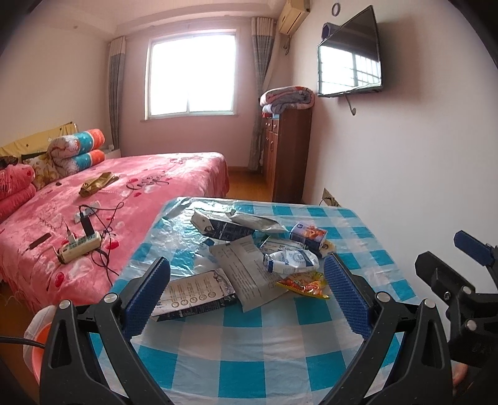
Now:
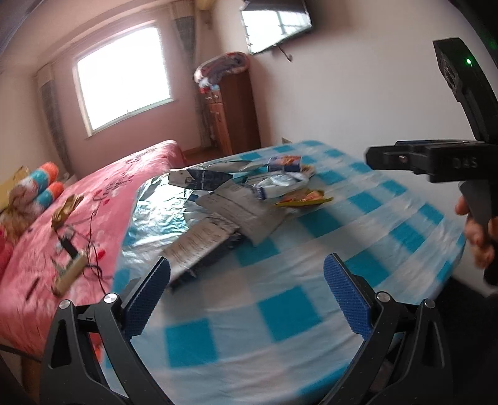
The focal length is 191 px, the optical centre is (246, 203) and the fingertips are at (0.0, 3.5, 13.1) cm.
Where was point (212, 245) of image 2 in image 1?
[206, 299]
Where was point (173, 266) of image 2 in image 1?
[167, 304]
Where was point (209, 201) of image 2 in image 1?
[220, 254]
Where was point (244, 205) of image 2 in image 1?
[250, 271]
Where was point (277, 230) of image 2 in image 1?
[271, 303]
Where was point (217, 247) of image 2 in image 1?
[209, 302]
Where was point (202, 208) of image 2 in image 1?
[213, 257]
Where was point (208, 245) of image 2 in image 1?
[202, 297]
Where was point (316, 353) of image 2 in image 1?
out of view
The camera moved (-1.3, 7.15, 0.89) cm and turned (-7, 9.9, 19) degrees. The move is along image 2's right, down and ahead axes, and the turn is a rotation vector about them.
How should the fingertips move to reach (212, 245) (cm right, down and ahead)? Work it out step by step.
Match in image 1: (206, 299)
Lens distortion: too large to triangulate
Estimated depth ≈ 24.3 cm
Right of the camera ≈ -4.4 cm
Down from the camera ≈ 5.5 cm
From the fingertips = (right, down, depth) - fingertips = (-4.4, 5.5, 24.3) - (0.0, 3.5, 13.1) = (-4.4, 2.0, 11.2) cm
Would closing now pinch that exact spot? no
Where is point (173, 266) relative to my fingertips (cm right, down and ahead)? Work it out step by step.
Match in image 1: (167, 304)
Lens distortion: too large to triangulate
Estimated depth ≈ 22.0 cm
Right of the camera ≈ -9.2 cm
Down from the camera ≈ 8.0 cm
From the fingertips = (right, down, depth) - fingertips = (-9.2, 8.0, 22.0) - (0.0, 3.5, 13.1) = (-9.2, 4.5, 8.9) cm
Would closing now pinch that exact spot? no
